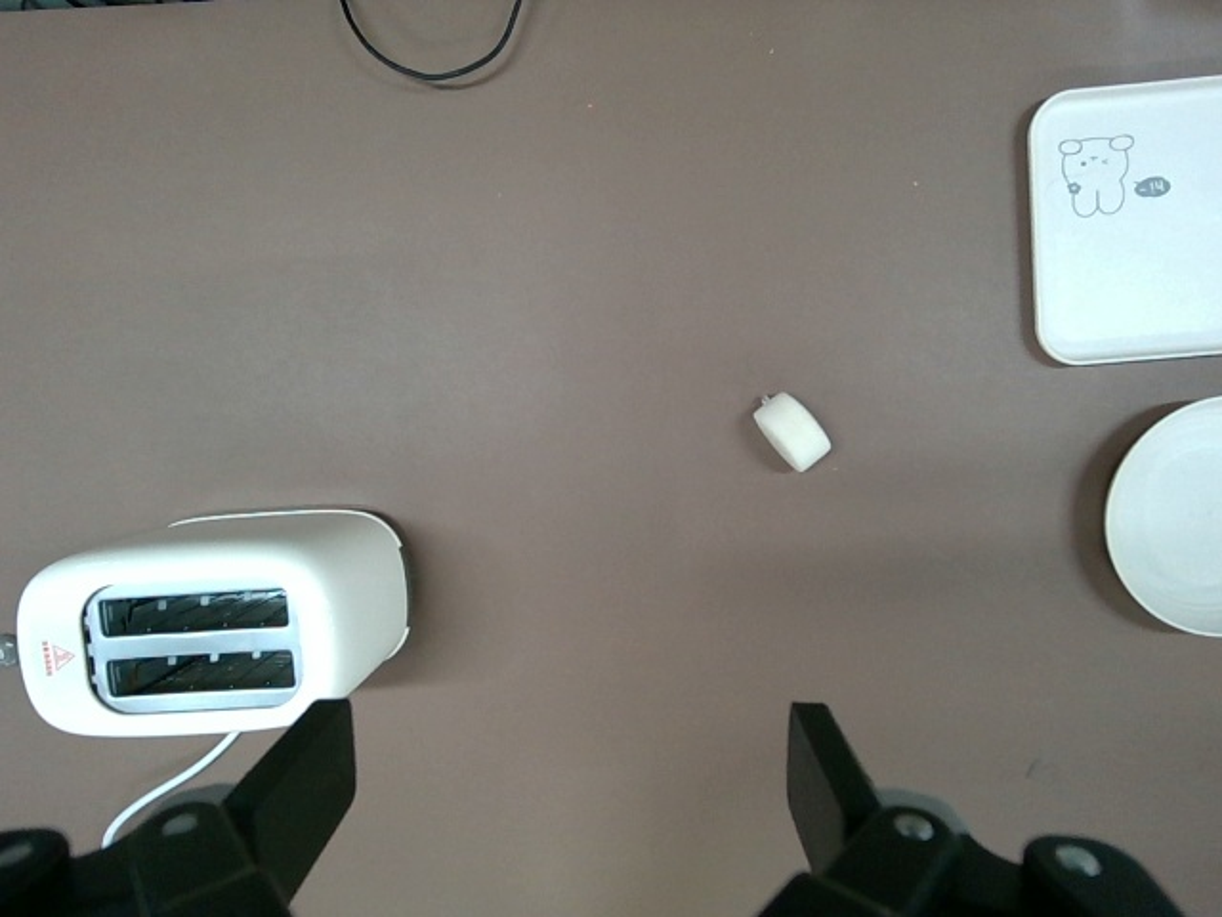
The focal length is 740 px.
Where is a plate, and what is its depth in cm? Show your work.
Position in the image: (1177, 516)
Endpoints: (1162, 419), (1162, 621)
Span in the image = 621 - 419 = 202 px
True span ≈ 17.0 cm
Depth = focal length × true span / span in the image = 740 × 17.0 / 202 = 62.3 cm
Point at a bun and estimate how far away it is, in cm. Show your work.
Position in the image: (791, 430)
Endpoints: (764, 396), (817, 461)
Span in the image = √((817 - 764)² + (461 - 396)²) = 84 px
True span ≈ 6.8 cm
Depth = focal length × true span / span in the image = 740 × 6.8 / 84 = 59.9 cm
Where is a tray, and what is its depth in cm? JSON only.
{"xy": [1144, 249], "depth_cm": 60.7}
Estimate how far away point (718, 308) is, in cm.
62.1
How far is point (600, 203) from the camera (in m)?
0.62
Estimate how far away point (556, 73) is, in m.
0.61
